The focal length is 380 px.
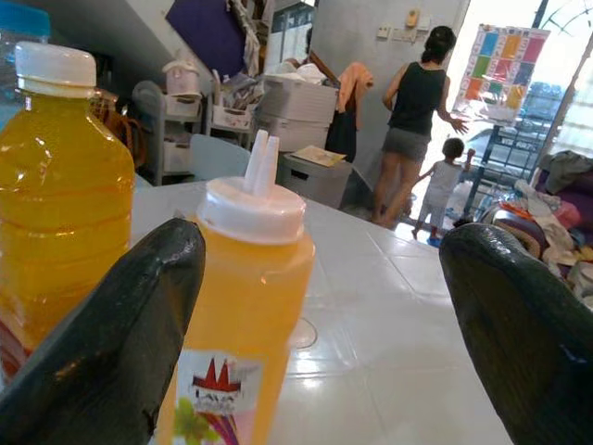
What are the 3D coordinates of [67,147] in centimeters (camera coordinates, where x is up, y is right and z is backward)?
(3.0, -9.9, -16.4)

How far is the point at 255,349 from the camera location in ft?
0.482

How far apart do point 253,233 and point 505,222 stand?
75.68 inches

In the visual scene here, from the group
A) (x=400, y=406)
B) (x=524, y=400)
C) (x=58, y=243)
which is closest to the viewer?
(x=524, y=400)

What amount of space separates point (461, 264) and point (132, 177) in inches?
6.38

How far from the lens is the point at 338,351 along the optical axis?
33.0 cm

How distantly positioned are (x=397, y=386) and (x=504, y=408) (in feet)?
0.824

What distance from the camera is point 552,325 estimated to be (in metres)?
0.062

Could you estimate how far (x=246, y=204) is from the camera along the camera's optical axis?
0.134 m

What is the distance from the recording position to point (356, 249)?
562 mm

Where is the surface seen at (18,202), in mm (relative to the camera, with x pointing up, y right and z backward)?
(6, -118, -162)

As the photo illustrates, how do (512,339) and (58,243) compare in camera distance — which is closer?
(512,339)

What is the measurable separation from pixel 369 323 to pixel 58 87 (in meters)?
0.327

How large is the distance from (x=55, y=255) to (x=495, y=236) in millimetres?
177

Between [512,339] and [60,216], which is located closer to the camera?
[512,339]

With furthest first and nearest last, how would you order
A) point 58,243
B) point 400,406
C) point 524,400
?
1. point 400,406
2. point 58,243
3. point 524,400

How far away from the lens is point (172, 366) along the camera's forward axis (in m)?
0.079

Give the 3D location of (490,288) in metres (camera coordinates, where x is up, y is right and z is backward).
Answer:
(-0.015, 0.040, -0.077)

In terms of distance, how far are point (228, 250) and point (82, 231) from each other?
0.084 meters

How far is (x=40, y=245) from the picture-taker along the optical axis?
0.552 feet

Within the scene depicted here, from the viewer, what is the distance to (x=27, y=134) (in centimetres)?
16.1

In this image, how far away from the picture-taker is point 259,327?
14.3 centimetres

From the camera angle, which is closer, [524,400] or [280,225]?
[524,400]
